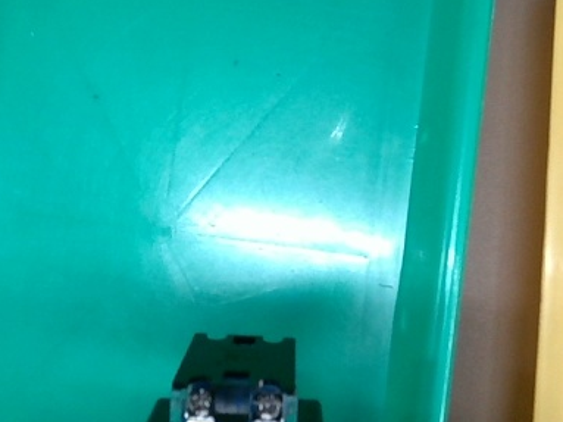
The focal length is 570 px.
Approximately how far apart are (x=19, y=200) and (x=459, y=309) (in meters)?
0.199

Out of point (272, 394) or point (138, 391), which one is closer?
point (272, 394)

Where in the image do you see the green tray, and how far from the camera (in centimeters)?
(99, 168), 25.4 centimeters

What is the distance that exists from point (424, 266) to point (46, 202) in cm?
16.7

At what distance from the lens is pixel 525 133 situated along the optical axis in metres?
0.247

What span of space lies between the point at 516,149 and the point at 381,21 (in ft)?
0.268

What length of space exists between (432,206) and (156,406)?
13.8cm

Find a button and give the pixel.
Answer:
[228,408]

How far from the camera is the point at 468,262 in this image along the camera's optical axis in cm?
24.2

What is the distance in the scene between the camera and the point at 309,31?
0.842ft

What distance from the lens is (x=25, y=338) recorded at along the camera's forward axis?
0.813ft

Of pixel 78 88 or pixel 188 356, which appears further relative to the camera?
pixel 78 88

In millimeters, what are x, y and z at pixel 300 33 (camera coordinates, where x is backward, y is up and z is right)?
(-257, 79, 9)

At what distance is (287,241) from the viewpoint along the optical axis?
0.809 feet

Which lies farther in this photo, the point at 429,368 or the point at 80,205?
the point at 80,205

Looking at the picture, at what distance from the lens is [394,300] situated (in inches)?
9.52

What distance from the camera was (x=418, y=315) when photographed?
0.231 m

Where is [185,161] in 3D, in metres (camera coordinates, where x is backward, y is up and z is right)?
(-0.253, 0.022, -0.042)

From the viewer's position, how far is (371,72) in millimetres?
253
